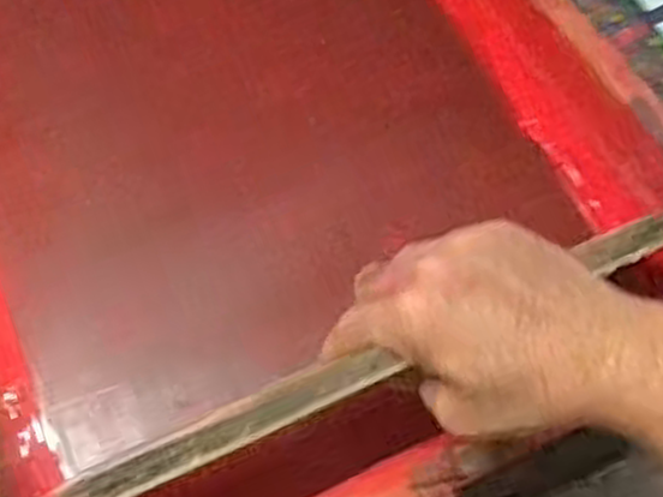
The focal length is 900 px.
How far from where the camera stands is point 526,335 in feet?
1.385

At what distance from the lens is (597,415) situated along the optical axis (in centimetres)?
41.4

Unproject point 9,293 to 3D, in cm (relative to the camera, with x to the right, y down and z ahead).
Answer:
(-20.6, 2.8, 55.1)

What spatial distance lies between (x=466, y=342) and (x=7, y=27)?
1.385ft

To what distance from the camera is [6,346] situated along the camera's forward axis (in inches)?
21.09

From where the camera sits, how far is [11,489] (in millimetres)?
490

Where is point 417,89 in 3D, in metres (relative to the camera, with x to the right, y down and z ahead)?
(0.060, -0.119, 0.670)

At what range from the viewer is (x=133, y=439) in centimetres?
52.6

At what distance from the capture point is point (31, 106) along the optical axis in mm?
607

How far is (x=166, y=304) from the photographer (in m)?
0.577

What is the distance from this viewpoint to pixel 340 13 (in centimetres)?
68.6

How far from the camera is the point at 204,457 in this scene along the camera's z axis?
42.0 cm

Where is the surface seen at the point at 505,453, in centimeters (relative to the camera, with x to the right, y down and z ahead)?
(9.1, 11.0, 51.7)
